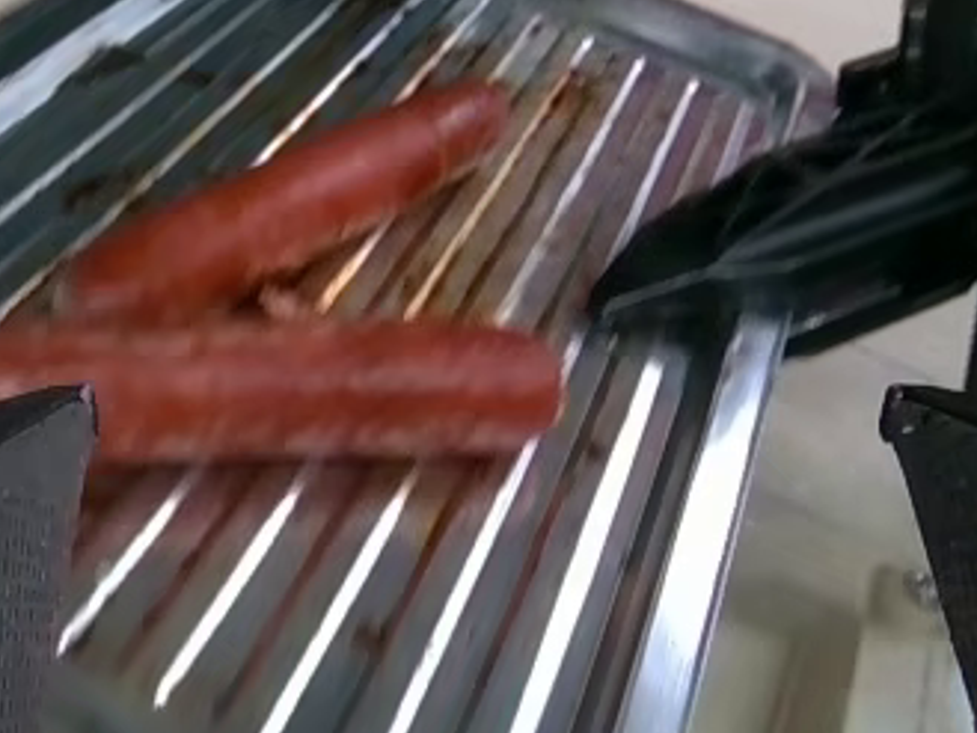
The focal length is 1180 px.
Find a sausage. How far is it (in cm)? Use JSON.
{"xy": [179, 262], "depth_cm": 19.0}
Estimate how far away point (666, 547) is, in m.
0.171
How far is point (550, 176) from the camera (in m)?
0.237
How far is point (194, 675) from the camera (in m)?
0.150
